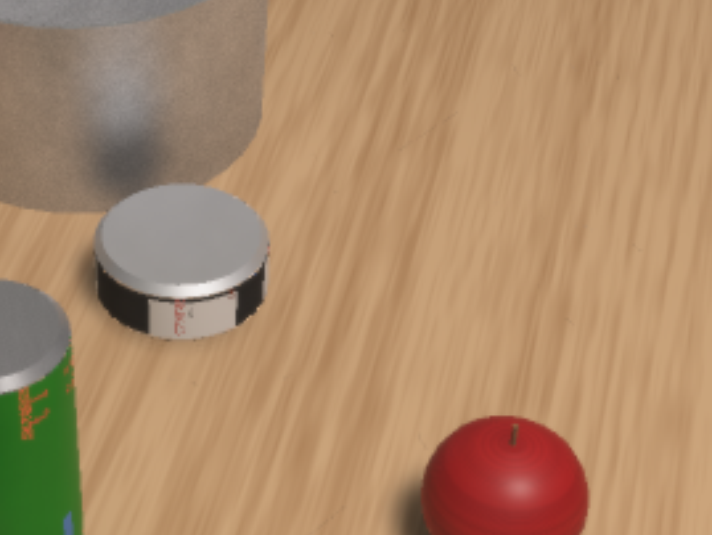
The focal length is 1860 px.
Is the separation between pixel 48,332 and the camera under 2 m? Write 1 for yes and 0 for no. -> 1
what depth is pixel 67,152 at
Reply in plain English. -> The distance between the lens and pixel 67,152 is 0.927 m.
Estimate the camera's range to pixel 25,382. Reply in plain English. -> In camera coordinates, pixel 25,382 has a depth of 0.688 m.
